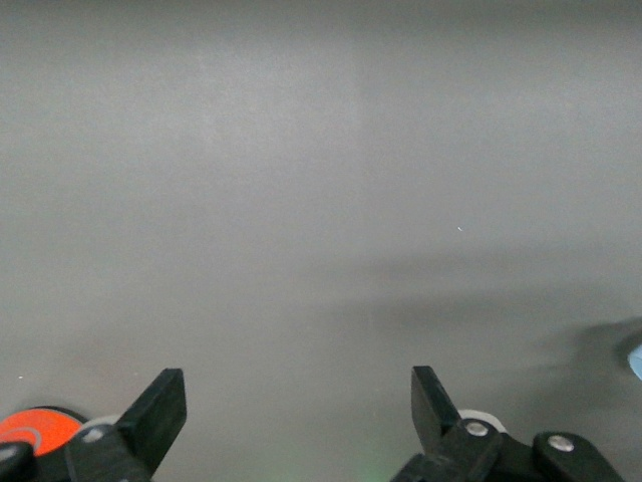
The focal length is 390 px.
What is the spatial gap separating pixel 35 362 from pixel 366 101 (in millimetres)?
644

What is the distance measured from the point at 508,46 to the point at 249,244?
0.45m

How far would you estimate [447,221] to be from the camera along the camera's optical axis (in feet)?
1.85

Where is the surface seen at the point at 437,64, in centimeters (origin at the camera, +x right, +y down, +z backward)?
(15.4, -24.4, -52.3)

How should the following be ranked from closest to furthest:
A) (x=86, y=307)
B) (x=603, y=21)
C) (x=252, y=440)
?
1. (x=603, y=21)
2. (x=86, y=307)
3. (x=252, y=440)

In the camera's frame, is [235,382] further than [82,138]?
Yes

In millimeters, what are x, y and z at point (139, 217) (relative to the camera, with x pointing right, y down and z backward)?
(-269, -41, -564)

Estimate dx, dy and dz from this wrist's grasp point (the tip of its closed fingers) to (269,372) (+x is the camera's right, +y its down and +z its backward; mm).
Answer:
(-76, 137, -446)

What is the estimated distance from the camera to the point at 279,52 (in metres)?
0.52

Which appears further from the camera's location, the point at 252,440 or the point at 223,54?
the point at 252,440

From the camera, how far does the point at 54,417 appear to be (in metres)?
0.59

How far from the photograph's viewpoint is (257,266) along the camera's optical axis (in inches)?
22.77

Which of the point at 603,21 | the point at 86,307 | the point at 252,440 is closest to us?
the point at 603,21

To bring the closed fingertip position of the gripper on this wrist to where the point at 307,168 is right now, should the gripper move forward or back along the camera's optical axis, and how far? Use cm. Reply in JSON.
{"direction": "forward", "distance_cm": 38.6}

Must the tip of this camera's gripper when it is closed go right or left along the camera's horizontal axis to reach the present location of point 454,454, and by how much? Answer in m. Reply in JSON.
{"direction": "right", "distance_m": 0.043}

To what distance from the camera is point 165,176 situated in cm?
55.3

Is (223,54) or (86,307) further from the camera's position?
(86,307)

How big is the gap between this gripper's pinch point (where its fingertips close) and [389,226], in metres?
0.42

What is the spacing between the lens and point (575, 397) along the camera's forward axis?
2.025 feet

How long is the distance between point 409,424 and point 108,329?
1.638 feet

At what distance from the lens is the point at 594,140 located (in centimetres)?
54.1

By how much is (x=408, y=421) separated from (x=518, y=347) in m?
0.21

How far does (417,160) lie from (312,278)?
0.23 meters

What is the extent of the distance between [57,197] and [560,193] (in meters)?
0.73

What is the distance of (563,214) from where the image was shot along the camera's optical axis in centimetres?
56.2

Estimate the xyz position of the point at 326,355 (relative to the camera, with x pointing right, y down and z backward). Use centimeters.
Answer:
(0.4, 17.2, -60.5)

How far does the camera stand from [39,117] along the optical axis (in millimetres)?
538
